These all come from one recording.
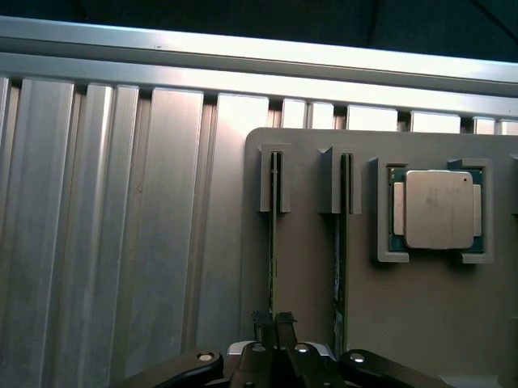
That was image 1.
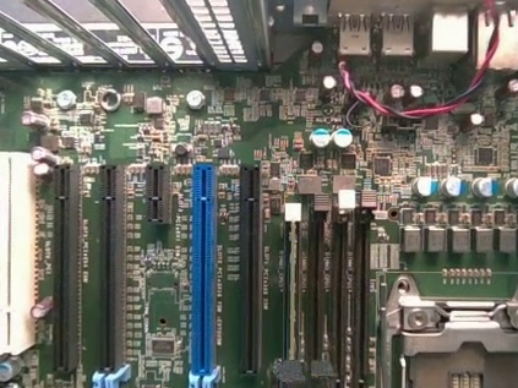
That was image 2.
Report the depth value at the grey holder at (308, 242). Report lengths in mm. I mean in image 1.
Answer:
It's about 182 millimetres away.
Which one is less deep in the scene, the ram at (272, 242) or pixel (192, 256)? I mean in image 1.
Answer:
The ram at (272, 242) is in front.
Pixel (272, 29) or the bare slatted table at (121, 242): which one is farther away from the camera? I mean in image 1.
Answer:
Pixel (272, 29) is deeper.
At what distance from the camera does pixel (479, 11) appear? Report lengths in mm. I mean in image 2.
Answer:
That's 181 millimetres.
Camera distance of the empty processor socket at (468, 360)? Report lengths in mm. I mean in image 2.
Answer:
Roughly 209 millimetres.
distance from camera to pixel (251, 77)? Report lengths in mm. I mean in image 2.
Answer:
Roughly 217 millimetres.
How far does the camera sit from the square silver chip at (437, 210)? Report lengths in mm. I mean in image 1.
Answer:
About 170 millimetres.
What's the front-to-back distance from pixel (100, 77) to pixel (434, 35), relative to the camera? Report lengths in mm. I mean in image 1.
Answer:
My estimate is 903 millimetres.
